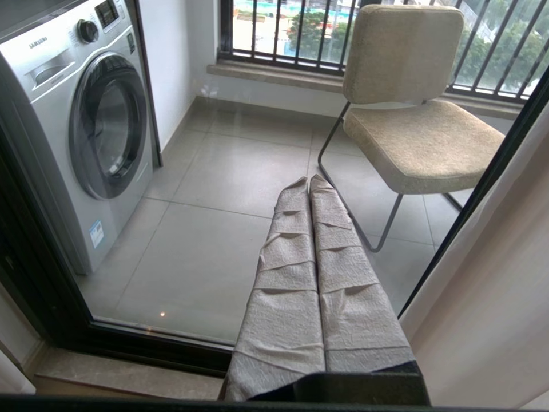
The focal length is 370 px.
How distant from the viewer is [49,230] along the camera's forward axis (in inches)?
33.77

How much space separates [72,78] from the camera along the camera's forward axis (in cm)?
97.1

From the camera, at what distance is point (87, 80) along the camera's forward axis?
1022mm

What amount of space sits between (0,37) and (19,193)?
1.100 feet

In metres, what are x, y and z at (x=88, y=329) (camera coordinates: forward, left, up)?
(1.094, 0.551, -0.368)

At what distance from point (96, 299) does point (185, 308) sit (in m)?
0.303

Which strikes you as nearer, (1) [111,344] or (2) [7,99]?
(2) [7,99]

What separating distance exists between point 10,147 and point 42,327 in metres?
0.571

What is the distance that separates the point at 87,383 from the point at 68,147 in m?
0.665

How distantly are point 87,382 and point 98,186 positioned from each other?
574mm

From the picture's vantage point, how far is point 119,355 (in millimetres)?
1094

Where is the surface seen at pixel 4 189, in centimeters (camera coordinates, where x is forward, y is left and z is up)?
(74.4, 54.1, 3.4)

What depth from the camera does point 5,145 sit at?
27.27 inches

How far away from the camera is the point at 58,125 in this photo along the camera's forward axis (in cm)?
94.5

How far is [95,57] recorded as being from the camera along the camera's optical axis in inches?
41.20

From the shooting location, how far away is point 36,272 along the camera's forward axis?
91.9 centimetres

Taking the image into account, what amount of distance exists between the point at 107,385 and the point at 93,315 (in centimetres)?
25.4

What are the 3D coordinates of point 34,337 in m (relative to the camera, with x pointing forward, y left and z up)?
(1.046, 0.681, -0.374)

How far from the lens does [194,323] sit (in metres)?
1.216
